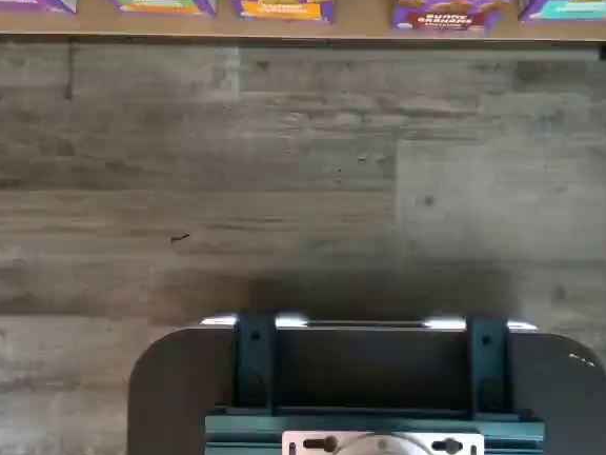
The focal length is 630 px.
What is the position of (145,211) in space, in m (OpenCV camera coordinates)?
(-0.249, -0.026, 1.017)

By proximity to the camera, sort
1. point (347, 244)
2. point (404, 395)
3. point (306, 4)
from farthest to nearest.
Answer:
point (347, 244) → point (306, 4) → point (404, 395)

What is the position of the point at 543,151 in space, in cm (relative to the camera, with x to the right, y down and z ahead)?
(37.7, -11.9, 98.7)

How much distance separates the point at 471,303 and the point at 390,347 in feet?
1.30

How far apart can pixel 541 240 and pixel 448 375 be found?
43.6 centimetres

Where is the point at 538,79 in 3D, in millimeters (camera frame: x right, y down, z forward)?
(368, -231, 988)

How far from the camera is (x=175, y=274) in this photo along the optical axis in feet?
3.33

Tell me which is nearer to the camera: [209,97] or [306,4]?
[306,4]

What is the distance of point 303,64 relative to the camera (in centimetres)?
100.8

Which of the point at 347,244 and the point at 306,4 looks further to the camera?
the point at 347,244

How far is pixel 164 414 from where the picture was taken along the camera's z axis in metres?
0.64

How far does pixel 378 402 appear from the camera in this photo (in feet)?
2.10

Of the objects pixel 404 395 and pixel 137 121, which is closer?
pixel 404 395

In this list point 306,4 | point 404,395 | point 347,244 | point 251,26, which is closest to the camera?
point 404,395

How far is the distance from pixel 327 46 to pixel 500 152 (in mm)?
318

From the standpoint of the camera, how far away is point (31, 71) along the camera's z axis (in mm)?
1026

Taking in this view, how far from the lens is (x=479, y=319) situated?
63.1 centimetres

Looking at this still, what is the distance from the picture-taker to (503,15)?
3.018 ft

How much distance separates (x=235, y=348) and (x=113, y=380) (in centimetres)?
47.5

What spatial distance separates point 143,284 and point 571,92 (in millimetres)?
738

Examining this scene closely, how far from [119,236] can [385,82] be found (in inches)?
19.15

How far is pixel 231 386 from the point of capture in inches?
24.71

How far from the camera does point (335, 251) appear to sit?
1.00m
